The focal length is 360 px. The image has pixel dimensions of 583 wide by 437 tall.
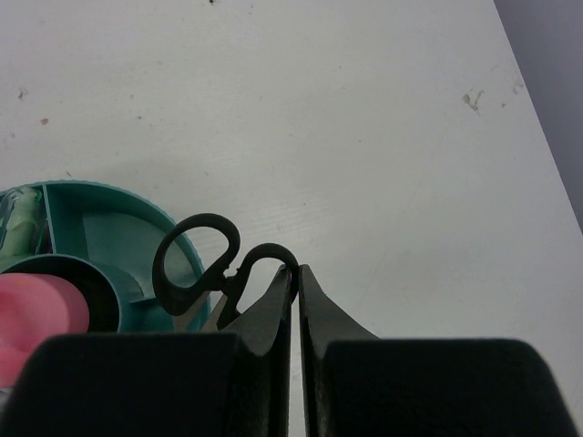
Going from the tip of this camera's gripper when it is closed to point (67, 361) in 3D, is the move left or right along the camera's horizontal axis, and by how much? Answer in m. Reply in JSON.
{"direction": "left", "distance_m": 0.020}

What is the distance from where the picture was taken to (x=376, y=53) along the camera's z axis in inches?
15.49

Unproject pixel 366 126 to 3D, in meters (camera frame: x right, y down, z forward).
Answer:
(0.071, -0.102, 0.372)

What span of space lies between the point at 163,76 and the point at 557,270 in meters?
0.474

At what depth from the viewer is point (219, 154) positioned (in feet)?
1.052

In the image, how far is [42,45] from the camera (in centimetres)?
29.2

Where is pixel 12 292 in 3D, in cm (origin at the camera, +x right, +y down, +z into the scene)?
(-10.3, 2.5, 12.8)

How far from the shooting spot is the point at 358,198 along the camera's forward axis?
1.161 ft

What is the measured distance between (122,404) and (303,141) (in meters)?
0.332

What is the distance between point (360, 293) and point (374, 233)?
0.061 metres

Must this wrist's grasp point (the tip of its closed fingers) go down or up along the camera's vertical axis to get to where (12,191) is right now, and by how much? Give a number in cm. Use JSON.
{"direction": "up", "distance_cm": 3.5}

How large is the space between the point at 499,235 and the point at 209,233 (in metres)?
0.316

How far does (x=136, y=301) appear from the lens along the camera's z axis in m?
0.194

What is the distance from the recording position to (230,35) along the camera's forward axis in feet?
1.131

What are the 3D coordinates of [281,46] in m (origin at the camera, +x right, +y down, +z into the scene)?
(-0.017, -0.179, 0.359)

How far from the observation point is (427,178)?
0.383 metres

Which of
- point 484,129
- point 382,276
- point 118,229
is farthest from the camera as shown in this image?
point 484,129

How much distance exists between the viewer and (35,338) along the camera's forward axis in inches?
5.01

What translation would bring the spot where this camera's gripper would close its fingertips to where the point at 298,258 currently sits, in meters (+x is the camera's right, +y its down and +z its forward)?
(0.001, 0.013, 0.175)

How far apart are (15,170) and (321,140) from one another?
0.256m

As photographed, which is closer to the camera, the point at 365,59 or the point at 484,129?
the point at 365,59

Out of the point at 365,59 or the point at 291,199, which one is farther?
the point at 365,59

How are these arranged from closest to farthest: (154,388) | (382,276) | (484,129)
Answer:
(154,388), (382,276), (484,129)

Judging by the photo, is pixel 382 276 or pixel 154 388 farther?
pixel 382 276

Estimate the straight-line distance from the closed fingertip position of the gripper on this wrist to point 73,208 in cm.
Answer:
16.4

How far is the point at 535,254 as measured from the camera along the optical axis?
0.409 m

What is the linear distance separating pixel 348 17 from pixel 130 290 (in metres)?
0.357
